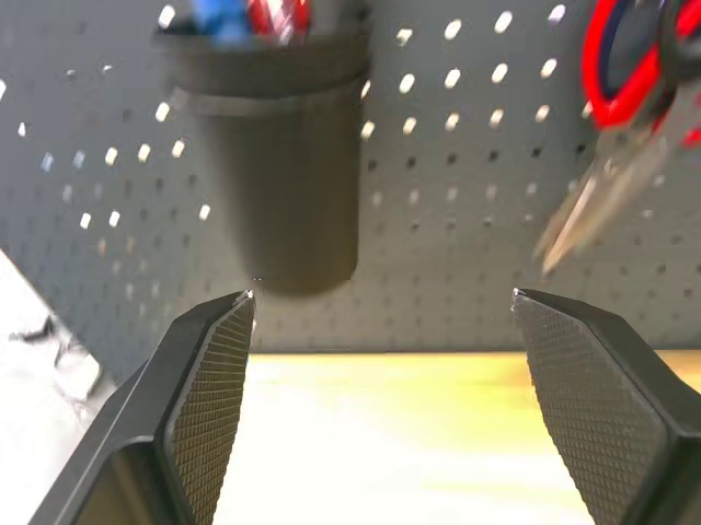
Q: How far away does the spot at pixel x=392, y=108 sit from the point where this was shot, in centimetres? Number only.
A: 20.7
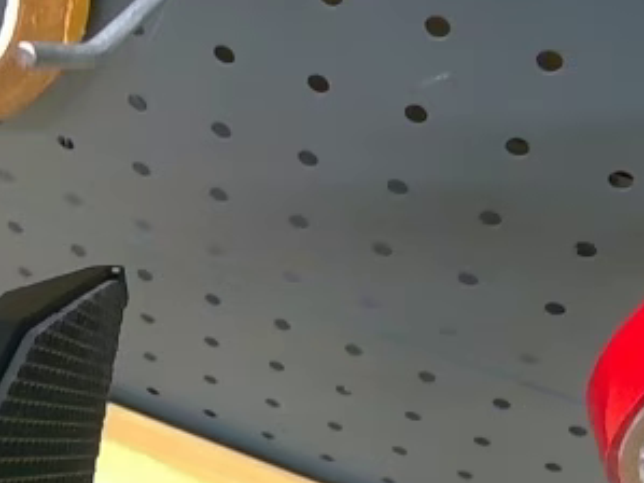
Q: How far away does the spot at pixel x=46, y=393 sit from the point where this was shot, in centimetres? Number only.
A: 7.8
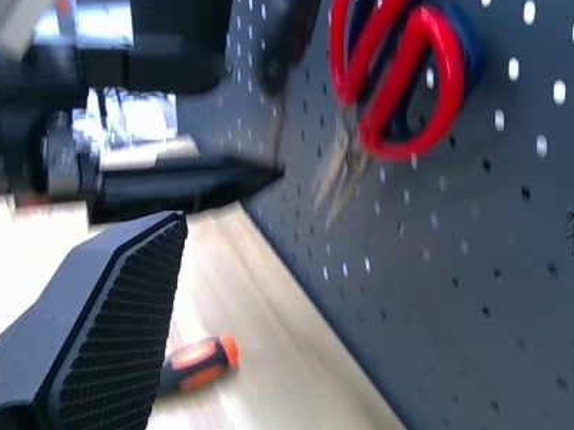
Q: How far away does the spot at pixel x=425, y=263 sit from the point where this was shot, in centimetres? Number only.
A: 30.9
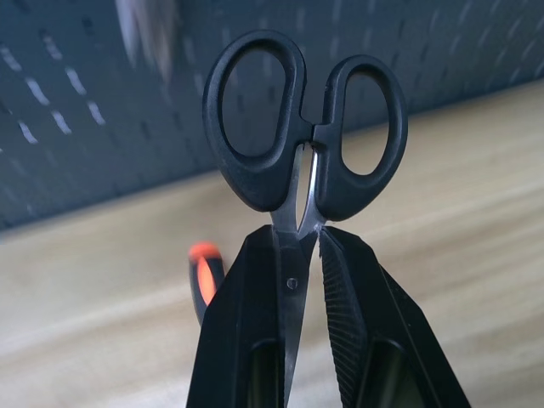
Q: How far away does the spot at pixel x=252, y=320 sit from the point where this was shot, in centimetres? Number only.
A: 6.2
